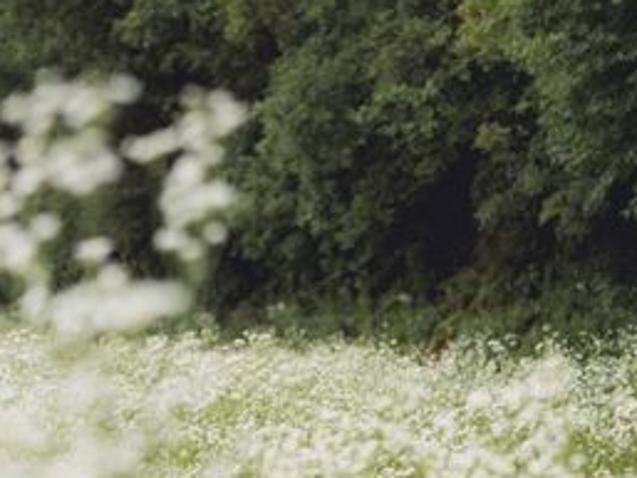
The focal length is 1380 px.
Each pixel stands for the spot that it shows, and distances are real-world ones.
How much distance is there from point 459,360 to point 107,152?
1462cm

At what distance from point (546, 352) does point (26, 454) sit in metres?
13.4

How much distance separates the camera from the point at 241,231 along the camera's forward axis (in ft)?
102

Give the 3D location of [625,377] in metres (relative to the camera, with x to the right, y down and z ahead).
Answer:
(2.84, 1.29, 12.82)

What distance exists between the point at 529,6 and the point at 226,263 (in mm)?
18492

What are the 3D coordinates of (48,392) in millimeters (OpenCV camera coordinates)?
(-1137, 645, 5717)

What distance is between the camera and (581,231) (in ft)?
64.8

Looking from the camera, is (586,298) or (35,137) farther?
(586,298)

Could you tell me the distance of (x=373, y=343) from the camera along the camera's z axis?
72.0 ft

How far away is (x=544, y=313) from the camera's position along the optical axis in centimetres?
2122

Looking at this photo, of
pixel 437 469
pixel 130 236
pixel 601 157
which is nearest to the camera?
pixel 437 469

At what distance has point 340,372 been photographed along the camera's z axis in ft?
47.3

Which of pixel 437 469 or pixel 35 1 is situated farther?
pixel 35 1

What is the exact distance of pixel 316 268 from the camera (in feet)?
102

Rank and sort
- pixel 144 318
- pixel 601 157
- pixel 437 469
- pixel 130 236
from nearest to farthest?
pixel 144 318 < pixel 437 469 < pixel 601 157 < pixel 130 236

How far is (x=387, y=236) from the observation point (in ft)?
89.3

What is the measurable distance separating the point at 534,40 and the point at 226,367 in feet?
19.3

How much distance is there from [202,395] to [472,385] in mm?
5186

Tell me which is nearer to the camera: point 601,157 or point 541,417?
point 541,417

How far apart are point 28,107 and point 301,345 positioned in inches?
730

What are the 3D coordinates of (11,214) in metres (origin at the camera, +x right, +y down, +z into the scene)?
(-0.94, -0.08, 4.18)

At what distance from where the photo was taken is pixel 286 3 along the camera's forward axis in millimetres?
28743

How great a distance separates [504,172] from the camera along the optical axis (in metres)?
23.2
